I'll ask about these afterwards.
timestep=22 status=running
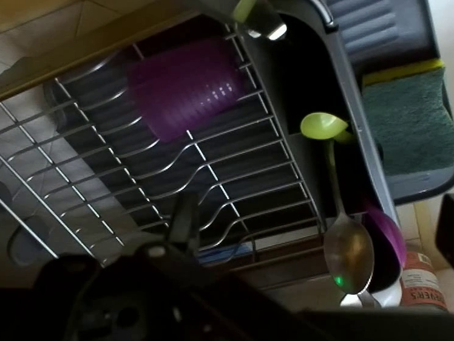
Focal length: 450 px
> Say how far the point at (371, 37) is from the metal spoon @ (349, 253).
189 millimeters.
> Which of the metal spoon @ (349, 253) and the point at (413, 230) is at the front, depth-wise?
The metal spoon @ (349, 253).
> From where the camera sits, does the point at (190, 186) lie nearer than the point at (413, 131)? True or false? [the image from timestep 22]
False.
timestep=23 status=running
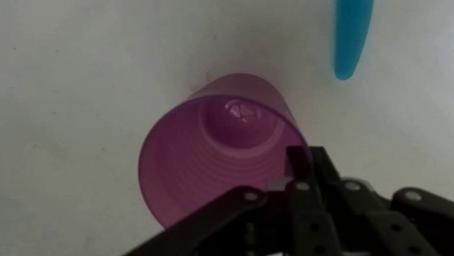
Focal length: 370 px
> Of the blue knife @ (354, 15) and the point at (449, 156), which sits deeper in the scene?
The point at (449, 156).
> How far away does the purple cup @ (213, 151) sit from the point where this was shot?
220 millimeters.
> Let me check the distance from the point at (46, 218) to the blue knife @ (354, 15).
252 millimeters.
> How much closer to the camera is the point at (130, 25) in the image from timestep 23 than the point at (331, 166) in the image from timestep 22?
177 millimeters.
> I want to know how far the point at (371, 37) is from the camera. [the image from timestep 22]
388 millimeters.
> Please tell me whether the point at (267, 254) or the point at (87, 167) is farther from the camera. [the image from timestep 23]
The point at (87, 167).
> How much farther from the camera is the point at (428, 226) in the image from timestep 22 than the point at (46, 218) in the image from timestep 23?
320 millimeters.
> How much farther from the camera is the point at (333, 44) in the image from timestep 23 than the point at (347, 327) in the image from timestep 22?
123 millimeters.
